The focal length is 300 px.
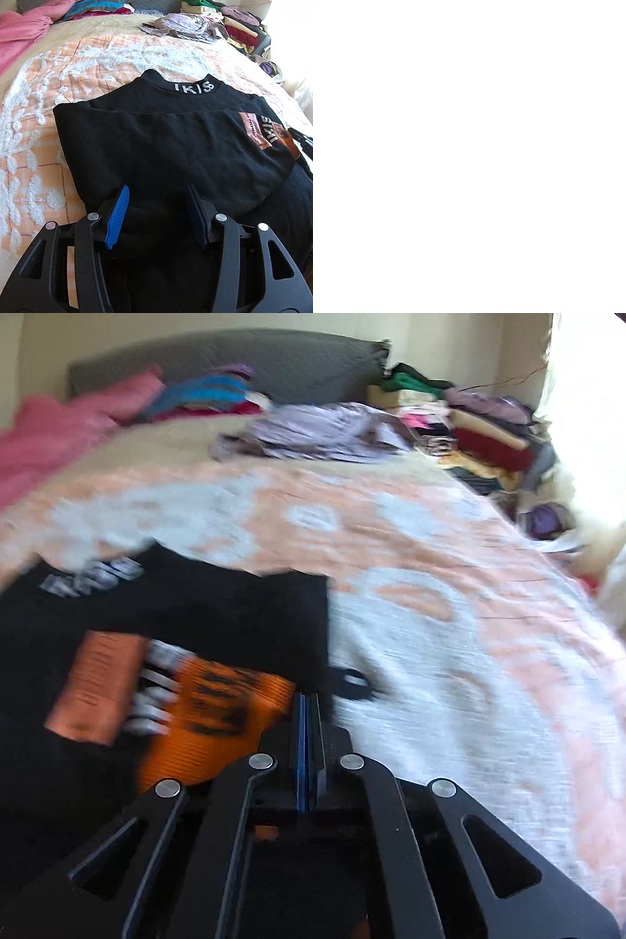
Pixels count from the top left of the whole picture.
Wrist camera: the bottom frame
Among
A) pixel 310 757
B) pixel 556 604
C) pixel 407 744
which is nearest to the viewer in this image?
pixel 310 757

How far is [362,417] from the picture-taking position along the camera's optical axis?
0.61m

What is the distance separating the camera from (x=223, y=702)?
0.398 feet

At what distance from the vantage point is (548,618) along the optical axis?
247 millimetres

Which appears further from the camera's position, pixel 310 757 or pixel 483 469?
pixel 483 469

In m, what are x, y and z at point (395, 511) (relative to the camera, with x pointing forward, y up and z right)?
(0.369, 0.155, 0.112)

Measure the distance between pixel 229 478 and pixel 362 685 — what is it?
36.8 cm

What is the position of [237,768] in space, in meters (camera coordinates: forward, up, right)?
(0.072, -0.039, -0.020)

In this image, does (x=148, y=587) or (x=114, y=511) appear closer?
(x=148, y=587)

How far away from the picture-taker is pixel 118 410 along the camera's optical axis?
899 mm

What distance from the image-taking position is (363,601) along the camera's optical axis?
0.22 m

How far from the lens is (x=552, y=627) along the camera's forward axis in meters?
0.24

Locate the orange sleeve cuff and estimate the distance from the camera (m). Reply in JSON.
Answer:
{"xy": [219, 718], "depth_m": 0.117}

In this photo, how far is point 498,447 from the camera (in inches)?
44.19

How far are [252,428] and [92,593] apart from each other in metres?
0.55

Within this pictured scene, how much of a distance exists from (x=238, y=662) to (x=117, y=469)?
1.979ft

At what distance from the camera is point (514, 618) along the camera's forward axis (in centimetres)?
23.5

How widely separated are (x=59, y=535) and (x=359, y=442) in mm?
636
